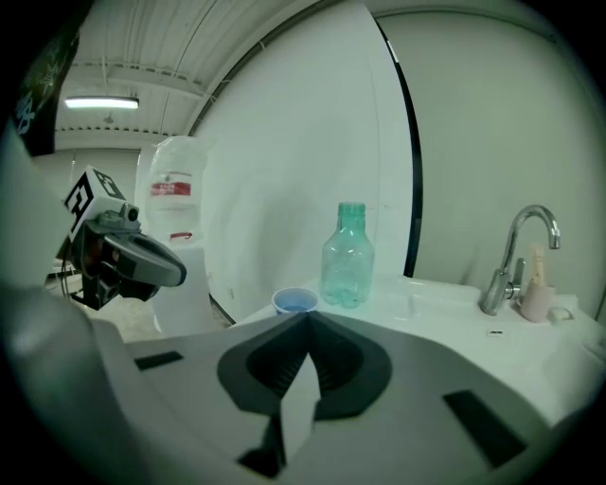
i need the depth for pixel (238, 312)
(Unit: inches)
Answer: About 39.4 in
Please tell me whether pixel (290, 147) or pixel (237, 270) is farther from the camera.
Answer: Pixel (237, 270)
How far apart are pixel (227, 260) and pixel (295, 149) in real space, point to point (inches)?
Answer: About 35.2 in
